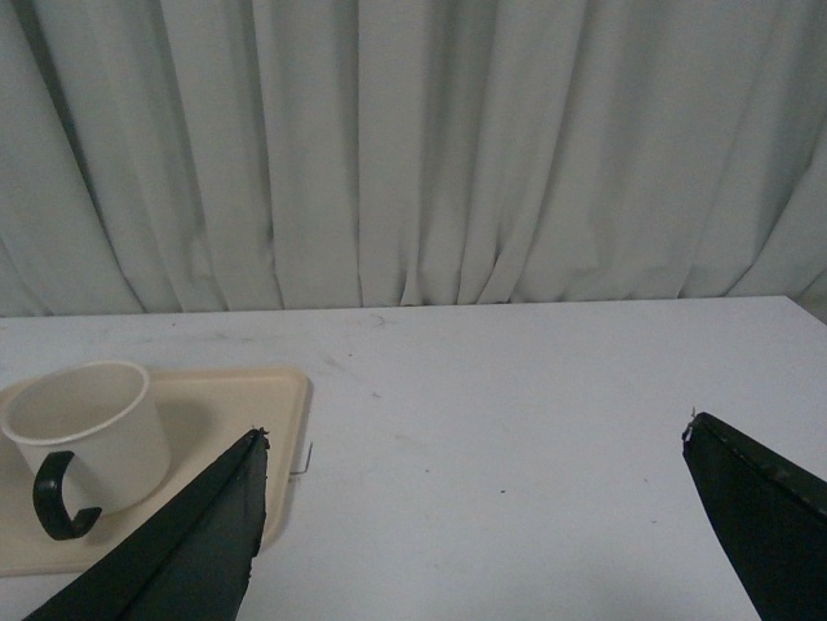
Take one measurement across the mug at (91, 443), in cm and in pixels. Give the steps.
Real size ≈ 11.8 cm
Opposite edges: (62, 370), (118, 510)
Apparent size = √((118 − 62)² + (510 − 370)²) = 151 px
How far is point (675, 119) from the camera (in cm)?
53.1
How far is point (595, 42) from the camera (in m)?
0.488
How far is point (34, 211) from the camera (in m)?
0.557
